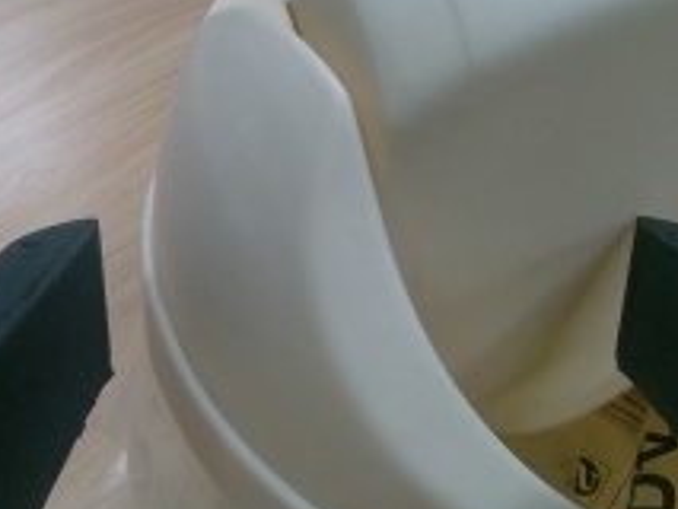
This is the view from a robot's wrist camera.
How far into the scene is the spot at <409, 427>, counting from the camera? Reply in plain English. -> The estimated depth of the spot at <409, 427> from the camera is 3.0 in.
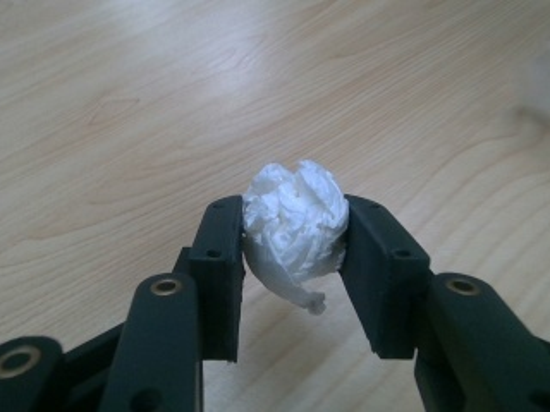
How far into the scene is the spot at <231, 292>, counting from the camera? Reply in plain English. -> The estimated depth of the spot at <231, 292> from the camera is 3.0 in.
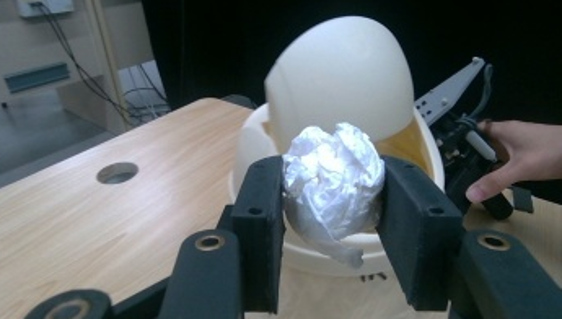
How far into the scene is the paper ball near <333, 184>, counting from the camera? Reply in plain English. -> The estimated depth of the paper ball near <333, 184> from the camera is 3.6 in.
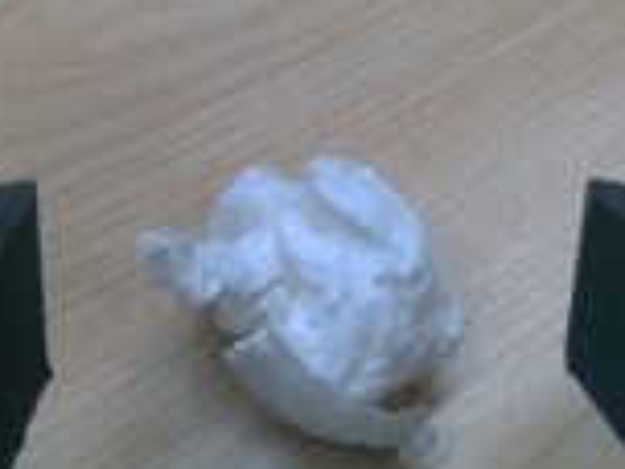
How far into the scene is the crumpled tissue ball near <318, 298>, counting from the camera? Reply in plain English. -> The estimated depth of the crumpled tissue ball near <318, 298> from the camera is 4.3 in.
